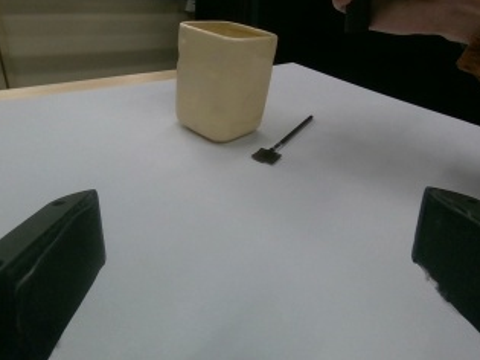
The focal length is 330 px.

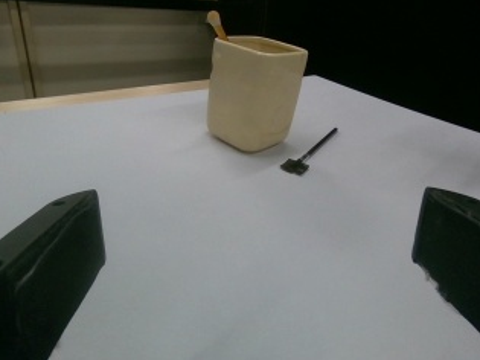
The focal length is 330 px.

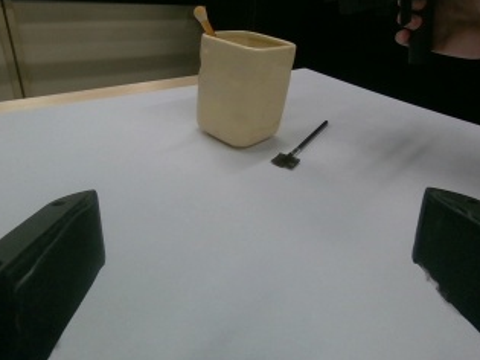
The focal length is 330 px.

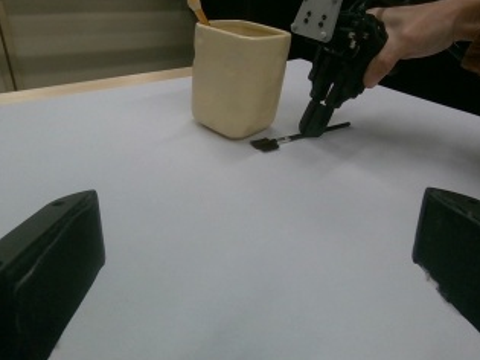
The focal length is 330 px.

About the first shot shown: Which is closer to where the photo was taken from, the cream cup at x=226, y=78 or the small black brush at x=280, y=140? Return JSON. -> {"estimate": "cream cup"}
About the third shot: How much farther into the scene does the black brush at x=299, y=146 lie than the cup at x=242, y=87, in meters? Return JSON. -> {"estimate_m": 0.064}
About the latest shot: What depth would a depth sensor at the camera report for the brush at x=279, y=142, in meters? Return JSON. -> {"estimate_m": 0.383}
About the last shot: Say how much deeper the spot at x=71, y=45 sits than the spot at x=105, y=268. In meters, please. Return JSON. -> {"estimate_m": 1.208}
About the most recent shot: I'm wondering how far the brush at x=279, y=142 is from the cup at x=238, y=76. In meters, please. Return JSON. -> {"estimate_m": 0.094}
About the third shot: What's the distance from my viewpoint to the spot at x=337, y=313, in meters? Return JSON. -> {"estimate_m": 0.207}
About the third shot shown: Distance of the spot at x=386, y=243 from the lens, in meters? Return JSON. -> {"estimate_m": 0.272}
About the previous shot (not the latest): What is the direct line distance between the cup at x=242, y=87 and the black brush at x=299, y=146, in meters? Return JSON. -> {"estimate_m": 0.107}
